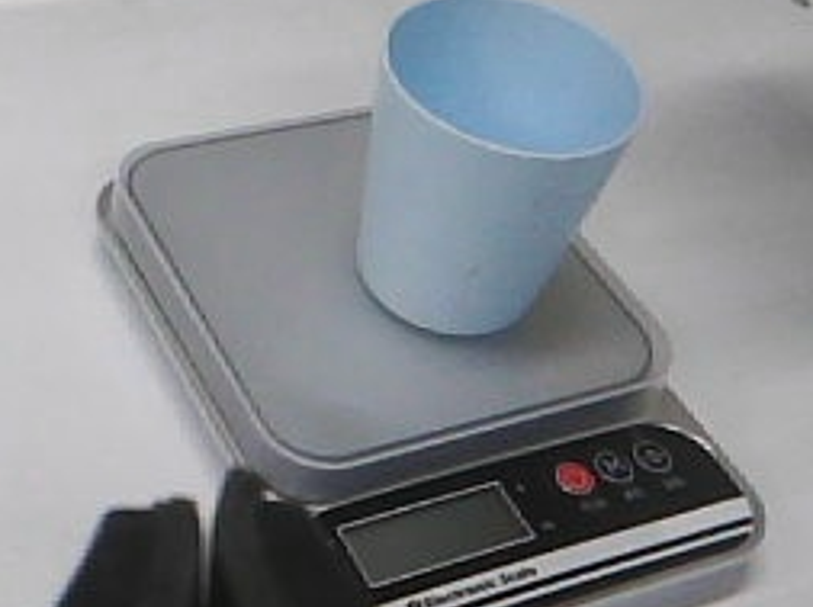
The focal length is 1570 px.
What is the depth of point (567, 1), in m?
0.702
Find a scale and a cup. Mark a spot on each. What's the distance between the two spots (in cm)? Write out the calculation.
Scale: pixel (525, 499), depth ~ 45.6 cm
Cup: pixel (509, 107), depth ~ 48.0 cm
Gap across the image ~ 11.5 cm
Depth gap = 48.0 - 45.6 = 2.4 cm
Total distance = sqrt(gap across the image**2 + depth gap**2) = sqrt(11.5**2 + 2.4**2) = 11.7 cm
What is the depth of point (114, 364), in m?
0.504
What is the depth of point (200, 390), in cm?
47.9
